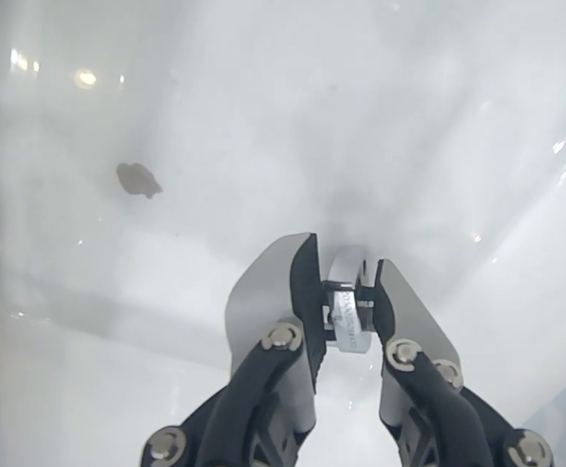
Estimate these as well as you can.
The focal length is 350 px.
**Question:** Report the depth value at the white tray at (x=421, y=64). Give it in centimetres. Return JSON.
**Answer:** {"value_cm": 10.4}

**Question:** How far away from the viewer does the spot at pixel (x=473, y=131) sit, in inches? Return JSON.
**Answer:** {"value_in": 4.3}

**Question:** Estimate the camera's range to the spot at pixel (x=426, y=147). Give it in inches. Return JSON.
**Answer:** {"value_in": 4.5}

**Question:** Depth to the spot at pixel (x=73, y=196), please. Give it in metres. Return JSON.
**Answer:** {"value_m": 0.133}

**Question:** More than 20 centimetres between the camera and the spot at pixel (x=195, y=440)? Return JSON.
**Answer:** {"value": false}

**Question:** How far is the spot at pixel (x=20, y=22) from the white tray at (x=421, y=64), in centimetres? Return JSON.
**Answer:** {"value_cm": 11.5}

